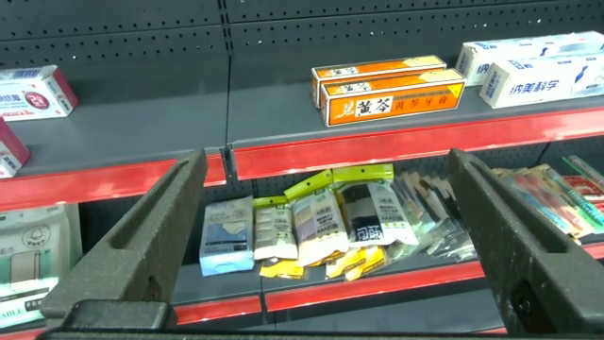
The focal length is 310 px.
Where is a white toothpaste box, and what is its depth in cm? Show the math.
Position in the image: (533, 80)
Edge pixels: (539, 58), (545, 101)
Span in the image = √((545 - 539)² + (101 - 58)²) = 43 px
True span ≈ 6.0 cm
Distance from the camera = focal length · true span / span in the image = 310 · 6.0 / 43 = 43.3 cm
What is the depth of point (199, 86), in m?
0.505
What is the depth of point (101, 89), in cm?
50.4
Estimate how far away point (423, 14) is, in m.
0.631
